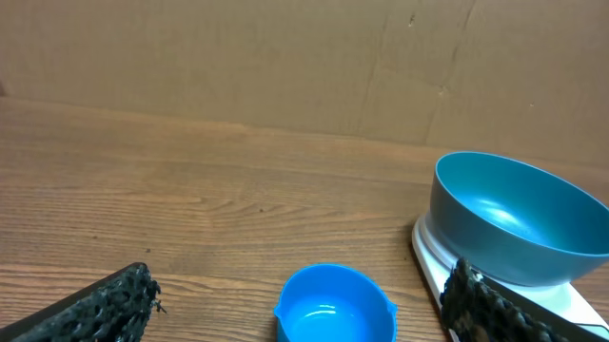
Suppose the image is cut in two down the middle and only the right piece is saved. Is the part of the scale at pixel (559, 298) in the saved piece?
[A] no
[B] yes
B
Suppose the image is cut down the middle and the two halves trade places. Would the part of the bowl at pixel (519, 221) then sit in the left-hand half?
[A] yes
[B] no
A
